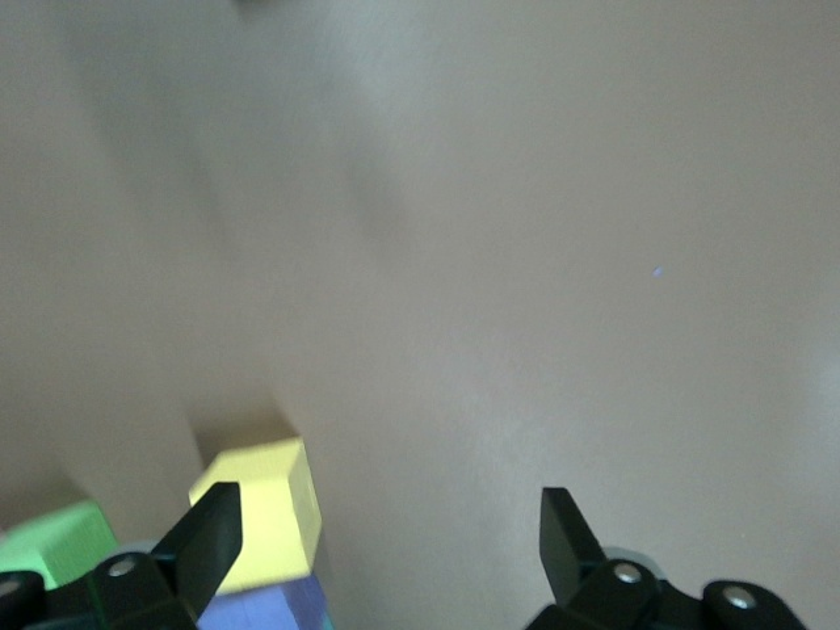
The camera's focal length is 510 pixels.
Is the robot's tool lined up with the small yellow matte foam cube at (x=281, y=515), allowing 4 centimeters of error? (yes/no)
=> no
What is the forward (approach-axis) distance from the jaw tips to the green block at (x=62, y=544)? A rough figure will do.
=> About 14 centimeters, forward only.
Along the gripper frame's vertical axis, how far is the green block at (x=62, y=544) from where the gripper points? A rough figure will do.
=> Shift 9 centimeters down.
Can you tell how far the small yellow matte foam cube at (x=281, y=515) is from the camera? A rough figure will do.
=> Maybe 29 centimeters.
